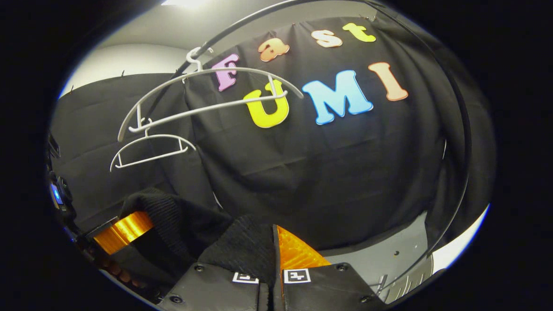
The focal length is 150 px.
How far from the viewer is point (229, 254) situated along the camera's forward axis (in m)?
0.073

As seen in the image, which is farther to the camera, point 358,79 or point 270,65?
point 270,65

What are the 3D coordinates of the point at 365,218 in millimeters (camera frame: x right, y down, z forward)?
(586, 454, 773)

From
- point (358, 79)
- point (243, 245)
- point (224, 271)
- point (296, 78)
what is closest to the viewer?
point (224, 271)

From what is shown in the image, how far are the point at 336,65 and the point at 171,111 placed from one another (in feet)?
4.026

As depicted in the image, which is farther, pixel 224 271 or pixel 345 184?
pixel 345 184

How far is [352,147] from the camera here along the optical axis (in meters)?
0.735

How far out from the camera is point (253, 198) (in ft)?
3.051

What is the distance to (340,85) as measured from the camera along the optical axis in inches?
27.67

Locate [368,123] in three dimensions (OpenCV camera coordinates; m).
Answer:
(0.491, -0.202, 0.687)

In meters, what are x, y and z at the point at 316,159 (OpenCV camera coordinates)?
(0.216, 0.020, 0.800)

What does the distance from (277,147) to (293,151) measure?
99mm

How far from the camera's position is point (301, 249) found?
86 millimetres

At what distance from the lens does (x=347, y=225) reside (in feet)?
2.650

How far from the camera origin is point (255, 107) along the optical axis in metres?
0.888

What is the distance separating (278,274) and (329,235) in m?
1.018

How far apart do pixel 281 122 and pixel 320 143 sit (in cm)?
25.4

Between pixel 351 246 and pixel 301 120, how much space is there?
1139 millimetres

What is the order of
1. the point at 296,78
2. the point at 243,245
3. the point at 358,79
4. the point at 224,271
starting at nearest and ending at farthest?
the point at 224,271, the point at 243,245, the point at 358,79, the point at 296,78

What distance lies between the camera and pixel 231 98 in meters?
0.949

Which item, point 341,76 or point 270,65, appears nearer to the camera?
point 341,76

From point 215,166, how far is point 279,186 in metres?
0.488

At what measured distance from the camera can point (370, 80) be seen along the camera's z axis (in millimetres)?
628
